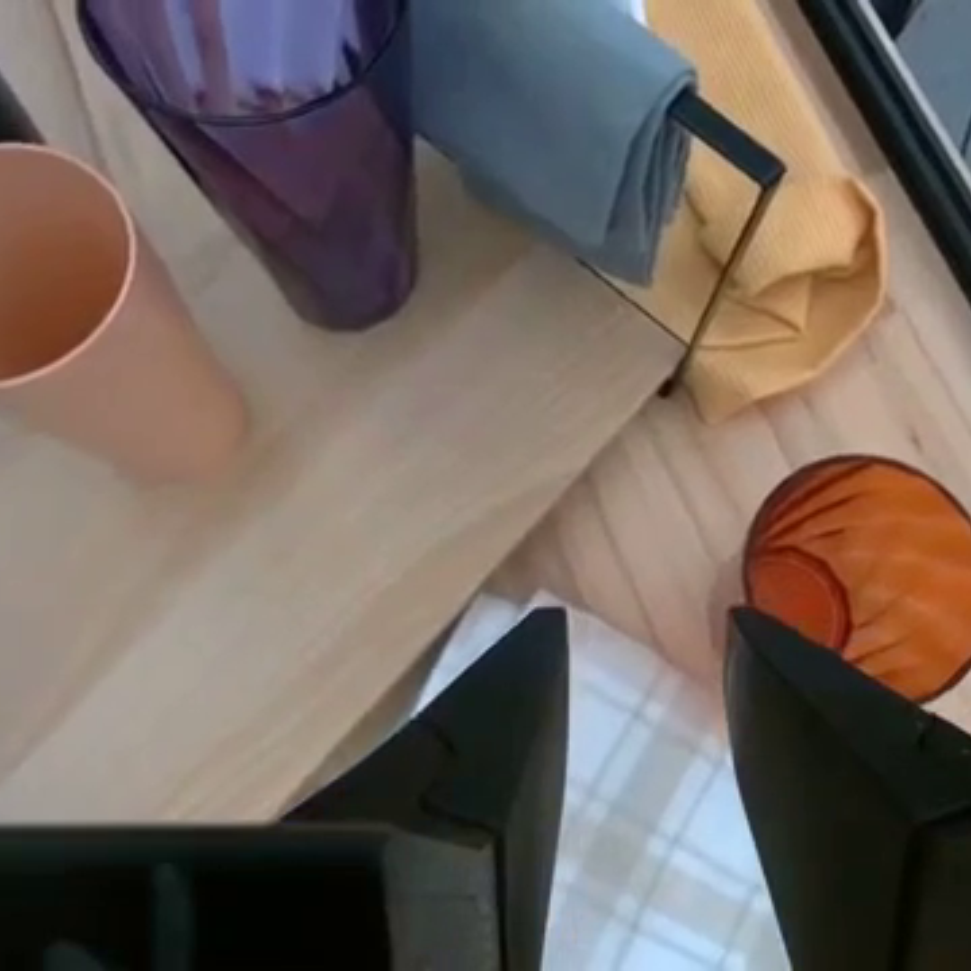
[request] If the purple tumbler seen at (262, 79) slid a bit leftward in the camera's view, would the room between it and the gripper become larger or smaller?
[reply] larger
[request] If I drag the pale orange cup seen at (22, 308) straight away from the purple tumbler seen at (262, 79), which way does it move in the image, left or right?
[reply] left
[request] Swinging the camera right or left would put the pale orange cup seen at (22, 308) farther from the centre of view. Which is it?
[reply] right
